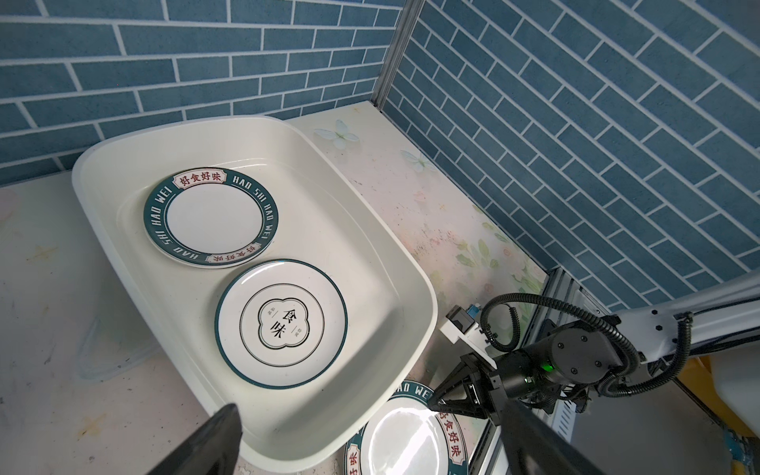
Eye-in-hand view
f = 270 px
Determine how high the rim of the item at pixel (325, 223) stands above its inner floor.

87 mm

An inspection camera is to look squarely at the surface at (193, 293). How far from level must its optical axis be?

89 degrees

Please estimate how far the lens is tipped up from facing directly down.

44 degrees

